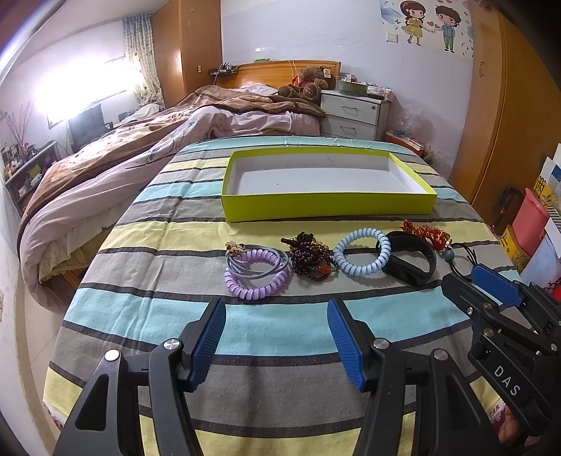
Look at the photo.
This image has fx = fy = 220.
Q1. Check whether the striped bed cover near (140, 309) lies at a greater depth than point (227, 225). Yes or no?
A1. No

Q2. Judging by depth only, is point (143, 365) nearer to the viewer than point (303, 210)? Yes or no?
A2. Yes

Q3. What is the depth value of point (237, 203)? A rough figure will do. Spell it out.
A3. Two hundred twenty-one millimetres

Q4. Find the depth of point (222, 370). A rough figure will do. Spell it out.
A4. One hundred twenty-six millimetres

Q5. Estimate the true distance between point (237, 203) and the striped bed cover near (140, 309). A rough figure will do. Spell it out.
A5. One hundred forty-two millimetres

